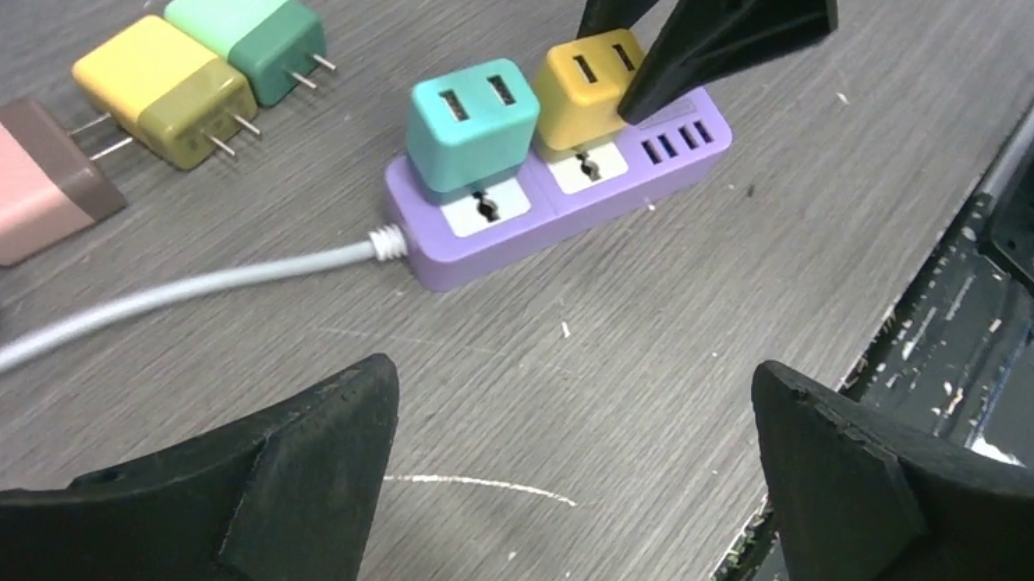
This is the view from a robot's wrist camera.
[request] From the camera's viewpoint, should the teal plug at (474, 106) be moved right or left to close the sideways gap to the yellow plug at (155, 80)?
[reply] Left.
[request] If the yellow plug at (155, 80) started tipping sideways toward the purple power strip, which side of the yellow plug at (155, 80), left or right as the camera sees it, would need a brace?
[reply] Right.
